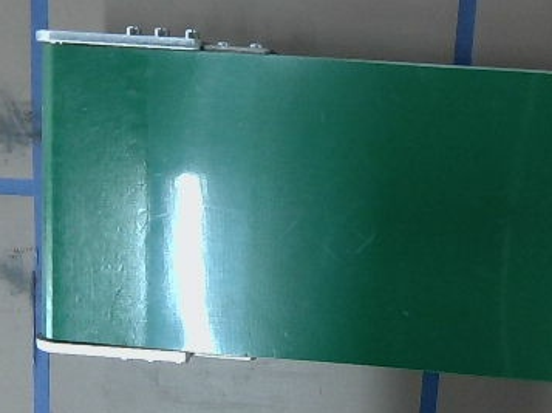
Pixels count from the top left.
Give me the range from the camera to the spot at pixel 16,28. (Unit: centimetres) Roughly is fine. Tell me briefly. -> 43 cm, roughly.
whats closer to the camera the spot at pixel 399,410 or the spot at pixel 421,229
Tell me briefly. -> Going with the spot at pixel 421,229.
20 cm — is the spot at pixel 271,232 closer than that to the camera? -> No
Find the real distance, not the image one, between the spot at pixel 421,229 and the spot at pixel 534,48. (Unit: centimetres) Roughly is fine. Answer in a sentence. -> It comes to 13 cm.
Determine the distance from the spot at pixel 271,232 to the spot at pixel 16,28. (Unit: centimetres) Roughly is fine. Tell me briefly. -> ~20 cm
